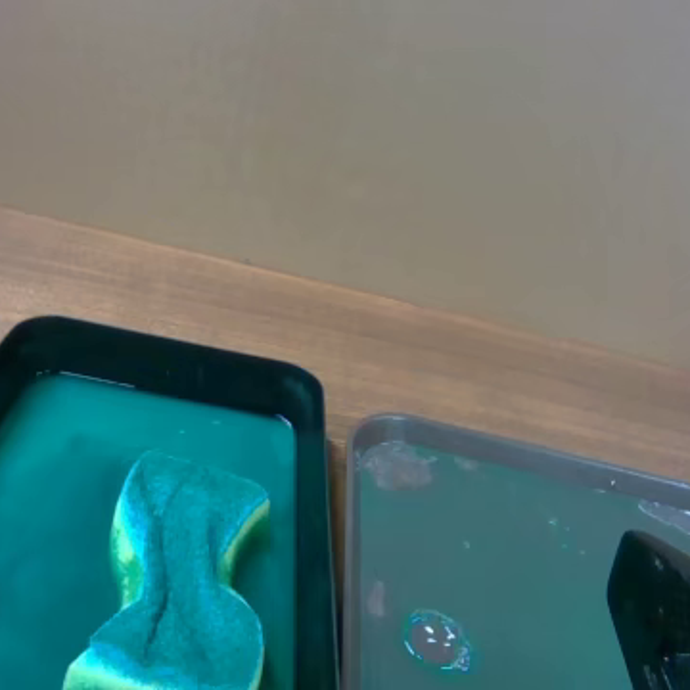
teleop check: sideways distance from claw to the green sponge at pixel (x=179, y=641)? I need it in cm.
left by 5 cm
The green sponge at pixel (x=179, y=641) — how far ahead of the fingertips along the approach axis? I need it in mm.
around 88 mm
